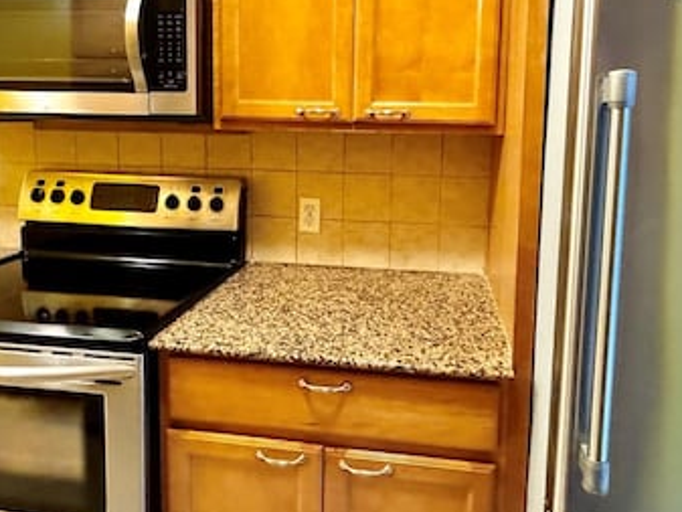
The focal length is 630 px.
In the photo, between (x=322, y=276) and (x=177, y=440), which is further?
(x=322, y=276)

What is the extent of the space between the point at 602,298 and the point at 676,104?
1.14 feet

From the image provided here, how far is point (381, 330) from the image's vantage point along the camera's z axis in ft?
5.18

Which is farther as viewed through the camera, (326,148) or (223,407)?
(326,148)

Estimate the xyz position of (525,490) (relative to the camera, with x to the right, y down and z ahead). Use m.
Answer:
(0.40, 0.50, 1.45)

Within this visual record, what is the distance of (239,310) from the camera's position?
1708mm

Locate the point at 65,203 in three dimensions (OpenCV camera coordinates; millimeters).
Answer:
(-925, -186, 2141)

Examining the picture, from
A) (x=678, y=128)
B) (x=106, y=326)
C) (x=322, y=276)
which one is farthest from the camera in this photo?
(x=322, y=276)

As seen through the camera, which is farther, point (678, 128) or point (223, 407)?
point (223, 407)

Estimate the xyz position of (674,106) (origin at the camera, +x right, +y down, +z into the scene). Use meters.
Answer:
(0.56, -0.25, 1.02)

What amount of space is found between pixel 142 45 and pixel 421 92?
0.74m

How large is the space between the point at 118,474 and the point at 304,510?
1.45ft

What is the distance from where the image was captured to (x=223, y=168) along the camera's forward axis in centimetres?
212

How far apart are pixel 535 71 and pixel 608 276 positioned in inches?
17.7

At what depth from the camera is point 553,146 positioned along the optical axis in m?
1.21

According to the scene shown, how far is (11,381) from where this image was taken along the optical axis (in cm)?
153

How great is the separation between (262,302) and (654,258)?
103 cm

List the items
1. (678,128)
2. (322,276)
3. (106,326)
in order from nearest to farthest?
(678,128), (106,326), (322,276)

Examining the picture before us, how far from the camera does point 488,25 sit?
1.55 meters

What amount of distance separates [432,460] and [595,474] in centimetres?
41

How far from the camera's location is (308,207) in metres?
2.10

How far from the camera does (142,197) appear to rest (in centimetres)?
210

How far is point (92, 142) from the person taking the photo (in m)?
2.18
